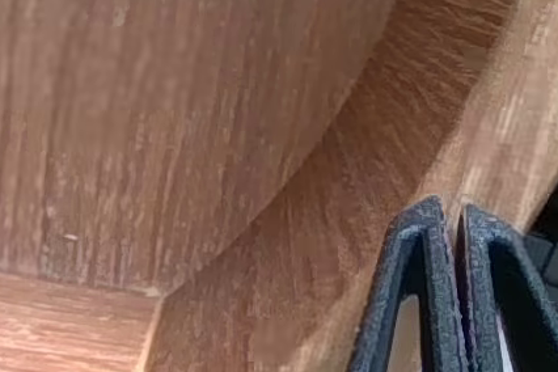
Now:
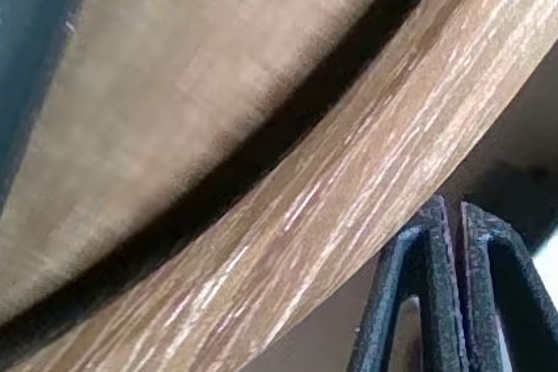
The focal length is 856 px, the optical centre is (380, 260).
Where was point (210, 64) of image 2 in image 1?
out of view
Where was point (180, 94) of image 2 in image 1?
out of view
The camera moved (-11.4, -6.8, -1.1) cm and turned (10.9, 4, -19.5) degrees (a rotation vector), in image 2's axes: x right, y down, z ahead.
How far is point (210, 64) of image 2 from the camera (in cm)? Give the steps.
Same point in image 1: out of view, so can't triangulate
Depth by eye ≈ 11.6 cm
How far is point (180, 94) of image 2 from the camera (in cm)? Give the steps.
Same point in image 1: out of view, so can't triangulate
Depth by eye ≈ 11.7 cm
